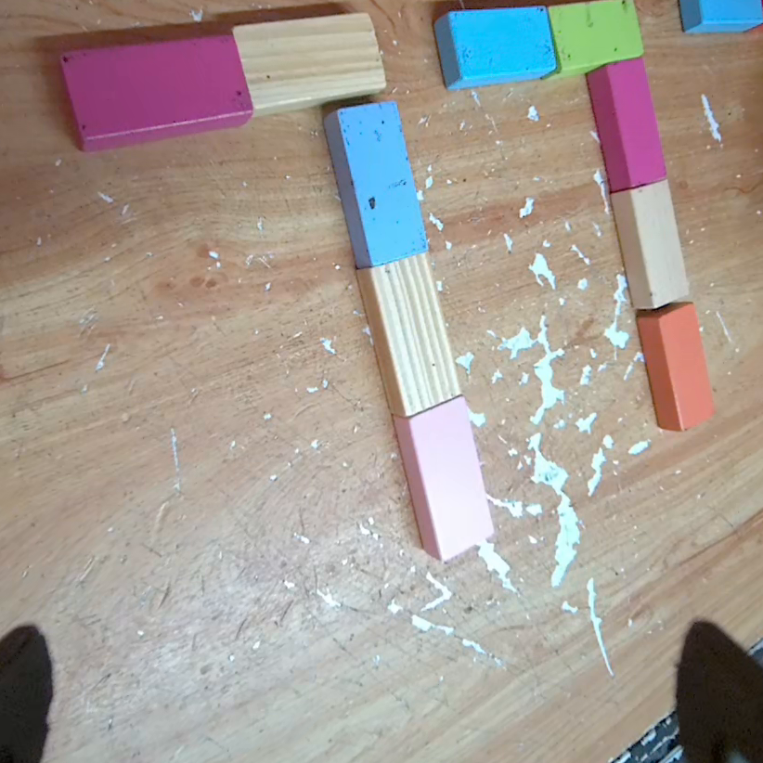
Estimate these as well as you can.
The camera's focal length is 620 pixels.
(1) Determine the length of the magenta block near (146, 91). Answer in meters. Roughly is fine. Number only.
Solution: 0.06
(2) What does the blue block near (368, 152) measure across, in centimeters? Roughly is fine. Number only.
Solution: 3
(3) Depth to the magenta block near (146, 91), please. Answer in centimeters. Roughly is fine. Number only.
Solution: 21
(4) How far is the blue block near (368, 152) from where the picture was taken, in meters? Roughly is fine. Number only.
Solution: 0.25
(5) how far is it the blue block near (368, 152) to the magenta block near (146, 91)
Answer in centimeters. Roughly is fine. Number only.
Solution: 9
